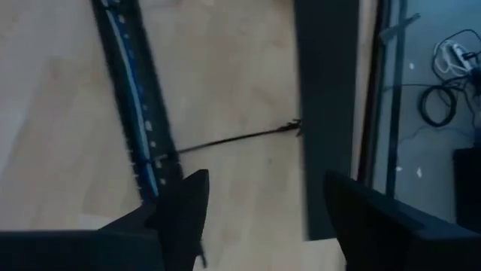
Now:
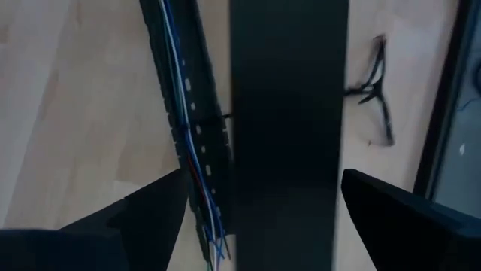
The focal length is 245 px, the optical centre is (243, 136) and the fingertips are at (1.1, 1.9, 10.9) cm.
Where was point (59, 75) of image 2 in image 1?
[32, 122]
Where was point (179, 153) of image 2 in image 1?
[141, 185]
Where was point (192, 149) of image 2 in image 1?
[153, 181]
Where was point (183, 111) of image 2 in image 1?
[143, 149]
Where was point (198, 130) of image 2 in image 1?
[158, 165]
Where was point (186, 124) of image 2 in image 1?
[146, 160]
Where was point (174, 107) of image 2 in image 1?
[136, 146]
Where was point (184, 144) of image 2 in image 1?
[145, 177]
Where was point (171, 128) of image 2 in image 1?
[133, 163]
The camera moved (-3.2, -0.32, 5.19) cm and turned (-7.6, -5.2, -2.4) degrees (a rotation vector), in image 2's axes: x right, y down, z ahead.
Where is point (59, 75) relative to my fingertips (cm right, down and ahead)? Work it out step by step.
In image 1: (32, 122)
Lens distortion: small
Without the rotation = (32, 122) rotated by (7.6, 5.2, 2.4) degrees = (66, 83)
Parallax in y = 83 − 75 = 8 px, too small to triangulate
Depth ≈ 24.6 cm
Right of the camera ≈ -18.8 cm
Down from the camera ≈ -6.2 cm
Offset = (right, down, depth) − fingertips = (-18.8, -6.2, 24.6) − (1.1, 1.9, 10.9) = (-19.9, -8.1, 13.7) cm
Between the fingers? no
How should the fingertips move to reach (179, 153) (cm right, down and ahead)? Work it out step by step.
In image 1: (141, 185)
Lens distortion: small, but the parallax is too slight for a reliable depth
Depth ≈ 26.8 cm
Right of the camera = (x − centre x) × depth / focal length = (179 − 243) × 26.8 / 245 = -7.0 cm
Down from the camera = (y − centre y) × depth / focal length = (153 − 136) × 26.8 / 245 = 1.9 cm
Offset = (right, down, depth) − fingertips = (-7.0, 1.9, 26.8) − (1.1, 1.9, 10.9) = (-8.1, 0.0, 15.9) cm
Between the fingers? no
